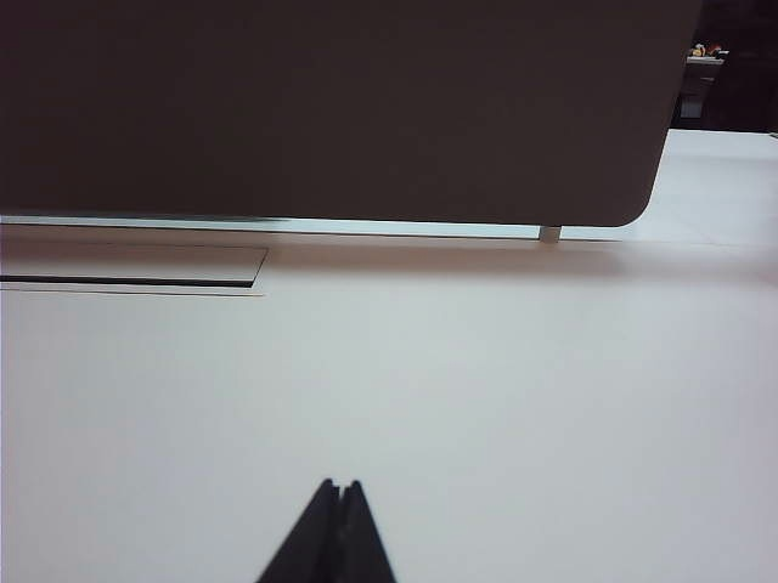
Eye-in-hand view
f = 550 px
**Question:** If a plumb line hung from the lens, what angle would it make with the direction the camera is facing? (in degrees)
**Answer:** 63

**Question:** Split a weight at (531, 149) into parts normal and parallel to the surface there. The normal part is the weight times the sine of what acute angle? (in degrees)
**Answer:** 5

